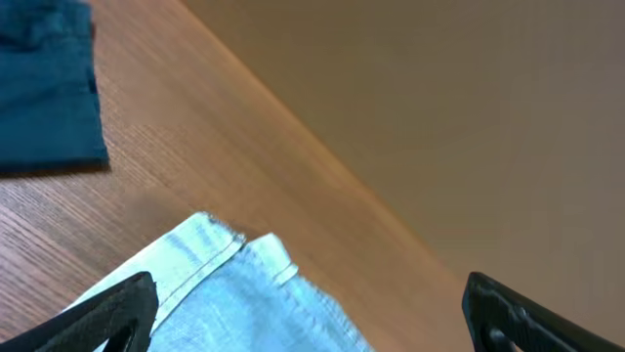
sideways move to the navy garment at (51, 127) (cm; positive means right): -15.5
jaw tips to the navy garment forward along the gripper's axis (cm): 10.9
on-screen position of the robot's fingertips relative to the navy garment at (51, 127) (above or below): below
